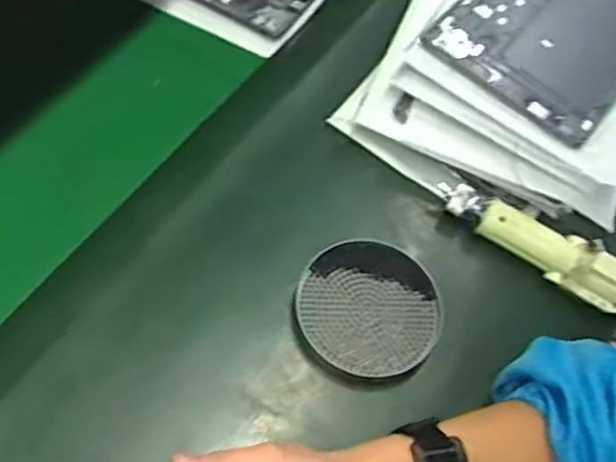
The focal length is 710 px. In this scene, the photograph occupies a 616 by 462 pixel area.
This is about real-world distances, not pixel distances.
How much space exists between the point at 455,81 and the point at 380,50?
7.2 cm

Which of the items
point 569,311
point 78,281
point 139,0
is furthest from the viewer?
point 139,0

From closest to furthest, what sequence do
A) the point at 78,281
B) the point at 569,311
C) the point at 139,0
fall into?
the point at 78,281 → the point at 569,311 → the point at 139,0

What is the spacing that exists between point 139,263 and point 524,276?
320 mm

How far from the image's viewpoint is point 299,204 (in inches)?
24.58

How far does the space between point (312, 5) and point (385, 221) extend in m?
0.24

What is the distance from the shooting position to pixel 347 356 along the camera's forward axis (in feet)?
1.78

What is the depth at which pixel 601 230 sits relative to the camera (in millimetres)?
620

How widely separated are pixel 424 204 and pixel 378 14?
0.590 feet

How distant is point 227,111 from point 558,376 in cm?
32.8

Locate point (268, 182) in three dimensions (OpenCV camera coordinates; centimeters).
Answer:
(-3.4, -4.2, 61.7)

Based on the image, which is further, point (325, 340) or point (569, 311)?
point (569, 311)

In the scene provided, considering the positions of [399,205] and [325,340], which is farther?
[399,205]

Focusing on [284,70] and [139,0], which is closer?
[284,70]

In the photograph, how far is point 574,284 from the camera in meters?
0.59

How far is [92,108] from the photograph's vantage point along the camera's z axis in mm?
676

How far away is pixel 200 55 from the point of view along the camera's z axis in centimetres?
67.6

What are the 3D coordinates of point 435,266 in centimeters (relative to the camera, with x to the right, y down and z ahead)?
(11.2, 3.1, 63.2)

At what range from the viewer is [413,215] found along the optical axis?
63.1 centimetres

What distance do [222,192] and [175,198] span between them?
0.04m

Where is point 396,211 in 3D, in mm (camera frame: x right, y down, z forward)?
(78, -17, 636)

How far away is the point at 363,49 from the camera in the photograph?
0.63 meters

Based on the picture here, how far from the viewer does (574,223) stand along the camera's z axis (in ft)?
2.02
